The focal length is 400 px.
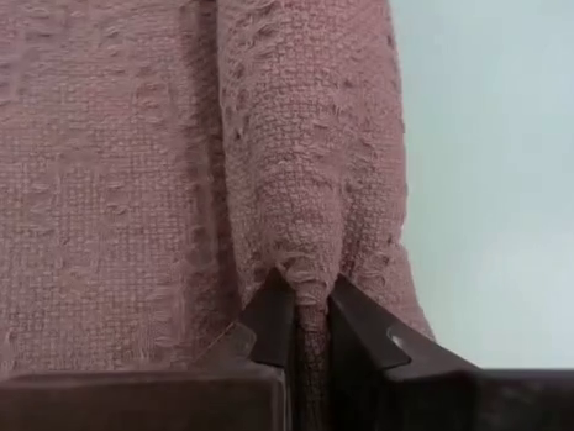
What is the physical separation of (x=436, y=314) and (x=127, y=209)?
11.2 cm

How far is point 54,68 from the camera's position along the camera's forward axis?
11.9 cm

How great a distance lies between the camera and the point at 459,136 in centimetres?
16.8

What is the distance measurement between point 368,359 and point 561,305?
14.6cm

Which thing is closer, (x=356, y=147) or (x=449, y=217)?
(x=356, y=147)

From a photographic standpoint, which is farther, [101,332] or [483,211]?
[483,211]

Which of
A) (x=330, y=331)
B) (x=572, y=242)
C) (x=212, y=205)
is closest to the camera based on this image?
(x=330, y=331)

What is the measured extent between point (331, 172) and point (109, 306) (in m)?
0.072

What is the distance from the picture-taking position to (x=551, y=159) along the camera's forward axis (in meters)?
0.184

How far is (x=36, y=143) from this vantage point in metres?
0.113

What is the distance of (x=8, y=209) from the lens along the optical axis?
0.107 meters

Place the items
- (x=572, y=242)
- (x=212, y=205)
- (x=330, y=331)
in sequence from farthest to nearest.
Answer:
(x=572, y=242), (x=212, y=205), (x=330, y=331)

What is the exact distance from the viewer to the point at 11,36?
0.116 metres

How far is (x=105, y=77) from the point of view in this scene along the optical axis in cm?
12.3

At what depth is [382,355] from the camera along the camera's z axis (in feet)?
0.204

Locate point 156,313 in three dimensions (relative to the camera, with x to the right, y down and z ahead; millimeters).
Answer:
(-38, 28, 113)

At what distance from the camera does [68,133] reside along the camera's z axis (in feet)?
0.382

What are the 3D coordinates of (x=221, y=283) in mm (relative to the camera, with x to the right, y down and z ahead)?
(-20, 20, 119)

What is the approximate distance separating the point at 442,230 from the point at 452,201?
13 millimetres

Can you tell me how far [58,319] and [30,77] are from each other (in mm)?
72

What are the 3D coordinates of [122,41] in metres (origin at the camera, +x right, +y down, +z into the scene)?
(-0.053, -0.056, 0.126)

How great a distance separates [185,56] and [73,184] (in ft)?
0.179

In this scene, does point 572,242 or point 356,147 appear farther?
point 572,242
